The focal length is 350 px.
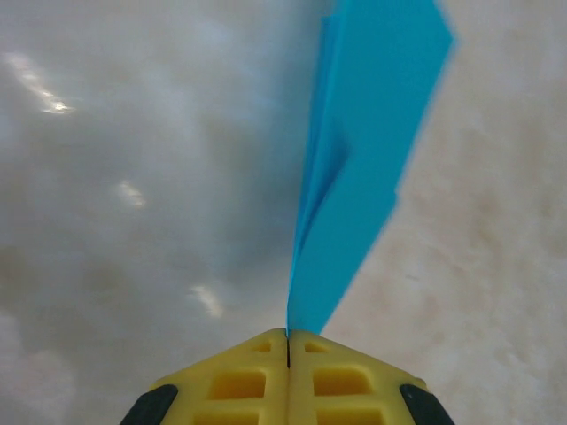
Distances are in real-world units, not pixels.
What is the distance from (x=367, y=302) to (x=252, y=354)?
11.5cm

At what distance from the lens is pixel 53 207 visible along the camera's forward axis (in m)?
0.10

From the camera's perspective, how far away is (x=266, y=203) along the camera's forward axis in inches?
5.53

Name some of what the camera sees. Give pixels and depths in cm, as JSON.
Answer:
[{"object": "paper plane", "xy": [363, 150], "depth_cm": 16.3}]

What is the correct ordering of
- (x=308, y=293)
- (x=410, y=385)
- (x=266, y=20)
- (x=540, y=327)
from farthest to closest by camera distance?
(x=540, y=327), (x=308, y=293), (x=266, y=20), (x=410, y=385)

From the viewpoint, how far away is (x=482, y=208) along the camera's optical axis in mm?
220

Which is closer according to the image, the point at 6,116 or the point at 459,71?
the point at 6,116

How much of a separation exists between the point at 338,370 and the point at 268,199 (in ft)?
0.27

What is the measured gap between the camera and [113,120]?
0.11 metres

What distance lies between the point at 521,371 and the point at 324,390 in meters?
0.30

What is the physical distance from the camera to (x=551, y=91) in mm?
241

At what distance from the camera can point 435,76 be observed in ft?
0.59

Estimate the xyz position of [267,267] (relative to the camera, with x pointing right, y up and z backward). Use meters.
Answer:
(-0.007, -0.021, -0.145)

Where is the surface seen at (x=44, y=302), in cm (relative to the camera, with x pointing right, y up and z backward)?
(-7.4, -2.7, -10.6)

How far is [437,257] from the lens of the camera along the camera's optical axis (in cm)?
20.3

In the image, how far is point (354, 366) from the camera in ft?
0.23

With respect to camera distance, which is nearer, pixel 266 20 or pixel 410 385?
pixel 410 385

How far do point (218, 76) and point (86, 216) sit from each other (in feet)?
0.21
